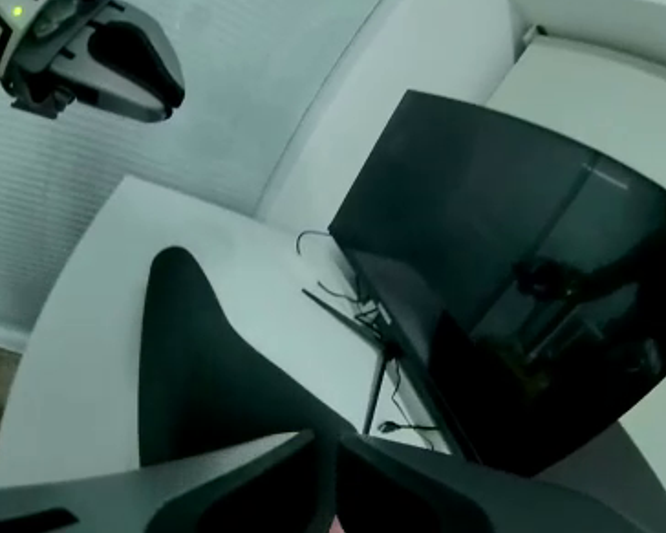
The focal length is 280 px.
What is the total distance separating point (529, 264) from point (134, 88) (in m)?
0.414

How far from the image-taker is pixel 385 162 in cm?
55.7

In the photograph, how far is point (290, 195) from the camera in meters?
0.776

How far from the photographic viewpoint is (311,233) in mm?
874

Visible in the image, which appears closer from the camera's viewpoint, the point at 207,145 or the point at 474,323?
the point at 474,323

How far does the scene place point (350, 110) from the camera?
0.698m

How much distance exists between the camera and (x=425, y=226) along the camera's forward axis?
43.7 centimetres

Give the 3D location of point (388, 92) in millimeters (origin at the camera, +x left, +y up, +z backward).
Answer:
(-149, 475, -698)

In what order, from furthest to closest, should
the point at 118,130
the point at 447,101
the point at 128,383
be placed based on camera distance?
the point at 118,130 > the point at 447,101 > the point at 128,383

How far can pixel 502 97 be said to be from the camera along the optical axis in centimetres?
71.3

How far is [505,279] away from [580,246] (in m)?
0.094

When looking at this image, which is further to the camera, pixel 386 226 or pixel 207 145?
pixel 207 145

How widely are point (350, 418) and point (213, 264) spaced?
0.364 m

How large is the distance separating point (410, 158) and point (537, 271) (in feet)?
1.031

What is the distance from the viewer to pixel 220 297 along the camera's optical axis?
437 mm

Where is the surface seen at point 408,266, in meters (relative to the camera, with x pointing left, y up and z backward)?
(-0.125, 0.001, -0.448)

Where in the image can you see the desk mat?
[202, 370]

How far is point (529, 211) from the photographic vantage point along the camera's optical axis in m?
0.296
